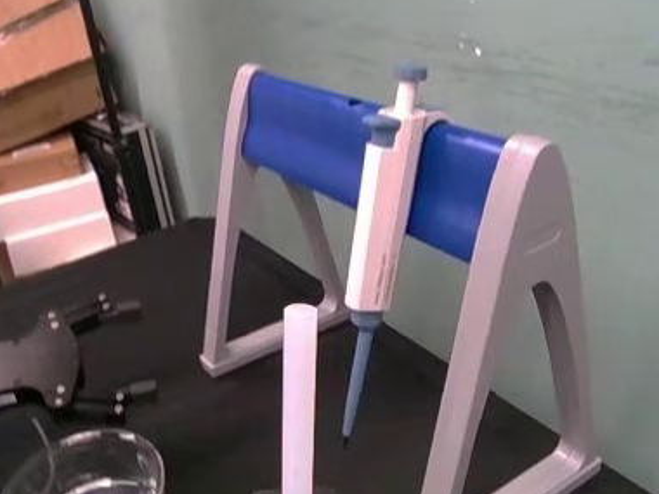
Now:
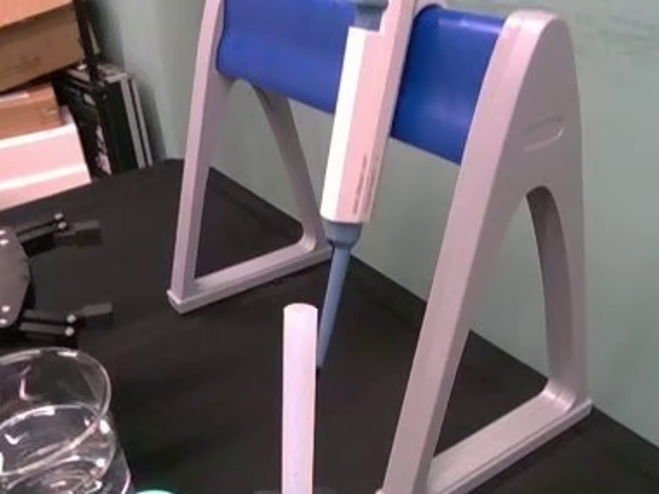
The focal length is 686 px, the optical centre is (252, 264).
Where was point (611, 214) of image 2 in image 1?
[616, 265]
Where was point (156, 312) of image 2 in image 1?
[190, 377]
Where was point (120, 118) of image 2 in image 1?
[140, 169]
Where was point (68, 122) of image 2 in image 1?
[88, 170]
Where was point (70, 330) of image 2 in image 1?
[119, 407]
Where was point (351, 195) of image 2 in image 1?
[372, 286]
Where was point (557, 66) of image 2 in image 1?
[552, 183]
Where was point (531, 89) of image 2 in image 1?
[530, 204]
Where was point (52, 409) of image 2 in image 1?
[109, 484]
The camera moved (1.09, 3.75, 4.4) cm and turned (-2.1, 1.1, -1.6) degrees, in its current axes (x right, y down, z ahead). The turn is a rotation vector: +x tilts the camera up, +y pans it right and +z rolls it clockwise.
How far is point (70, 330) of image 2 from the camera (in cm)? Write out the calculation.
Same point in image 1: (119, 407)
Lens distortion: small
With the camera's turn undone = (119, 407) rotated by (2.1, -1.1, 1.6) degrees = (103, 378)
Parallax in y = 378 − 330 = 48 px
Pixels from centre = 378 − 264 = 114 px
Depth = (focal length × move down − pixels from centre × move ahead) ÷ parallax = (686 × 3.75 − 114 × 4.4) ÷ 48 = (2572.5 − 501.6) ÷ 48 = 2070.9 ÷ 48 = 43.1 cm
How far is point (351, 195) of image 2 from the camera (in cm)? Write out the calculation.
Same point in image 1: (372, 286)
Lens distortion: small
With the camera's turn undone = (372, 286) rotated by (2.1, -1.1, 1.6) degrees = (358, 264)
Parallax in y = 264 − 195 = 69 px
Pixels from centre = 264 − 264 = 0 px
Depth = (focal length × move down − pixels from centre × move ahead) ÷ parallax = (686 × 3.75 − 0 × 4.4) ÷ 69 = (2572.5 − 0) ÷ 69 = 2572.5 ÷ 69 = 37.3 cm
